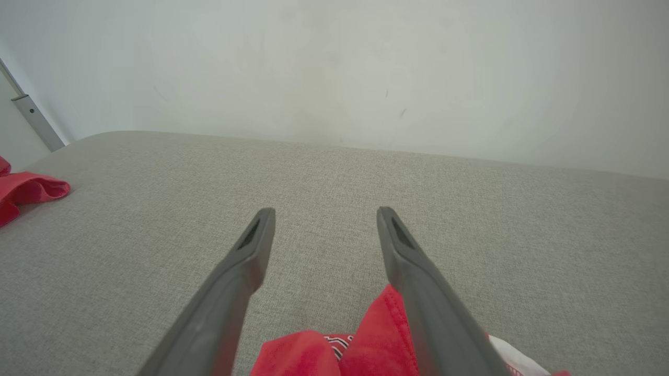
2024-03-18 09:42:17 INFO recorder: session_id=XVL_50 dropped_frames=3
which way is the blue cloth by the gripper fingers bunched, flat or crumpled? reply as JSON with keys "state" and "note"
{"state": "crumpled", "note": "the cloth by the fingers is red, not blue"}

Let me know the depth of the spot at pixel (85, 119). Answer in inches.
approx. 28.4 in

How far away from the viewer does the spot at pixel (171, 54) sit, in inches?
approx. 20.6 in

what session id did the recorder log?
The recorder logged session id XVL_50.

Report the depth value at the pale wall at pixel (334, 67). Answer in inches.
approx. 17.9 in

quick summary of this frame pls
Two dark gripper fingers reach over a grey surface with crumpled red cloth between them and more at the left edge, with a pale wall behind.

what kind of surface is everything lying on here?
It's a flat grey surface with a fine, fabric-like texture.

